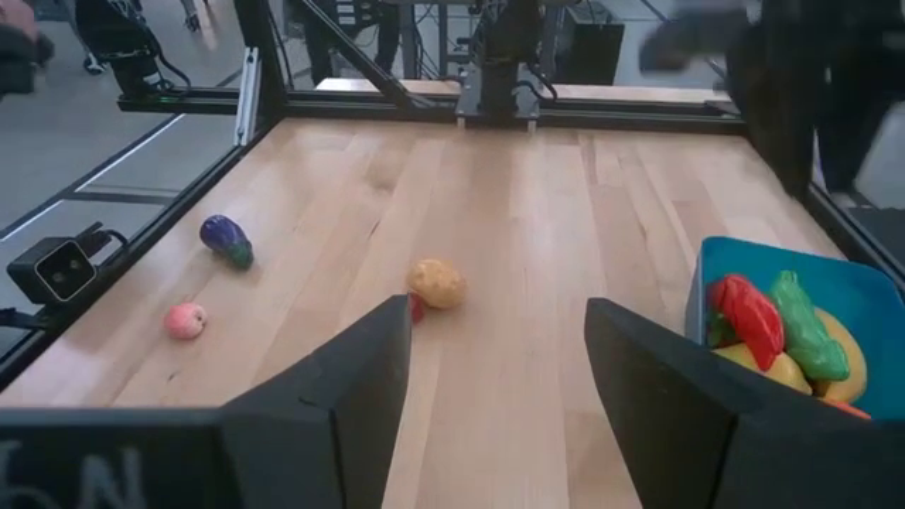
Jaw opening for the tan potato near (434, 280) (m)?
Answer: 0.051 m
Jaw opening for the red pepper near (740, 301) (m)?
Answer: 0.031 m
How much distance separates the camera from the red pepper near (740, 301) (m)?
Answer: 0.318 m
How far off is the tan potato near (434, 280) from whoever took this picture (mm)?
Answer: 387 mm
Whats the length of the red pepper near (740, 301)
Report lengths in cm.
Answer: 6.6 cm
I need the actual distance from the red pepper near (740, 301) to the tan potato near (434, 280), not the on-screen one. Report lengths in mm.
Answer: 229 mm
